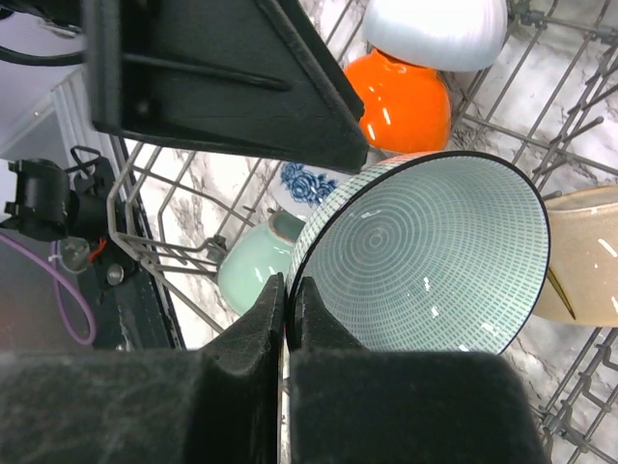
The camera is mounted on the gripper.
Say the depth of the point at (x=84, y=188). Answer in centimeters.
56.8 cm
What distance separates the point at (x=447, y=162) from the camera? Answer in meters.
0.138 m
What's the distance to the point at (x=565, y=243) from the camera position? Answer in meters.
0.227 m
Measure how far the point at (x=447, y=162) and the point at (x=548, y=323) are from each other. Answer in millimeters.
273 mm
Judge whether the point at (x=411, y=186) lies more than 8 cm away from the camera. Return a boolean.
true
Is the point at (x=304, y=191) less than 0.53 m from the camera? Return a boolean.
true
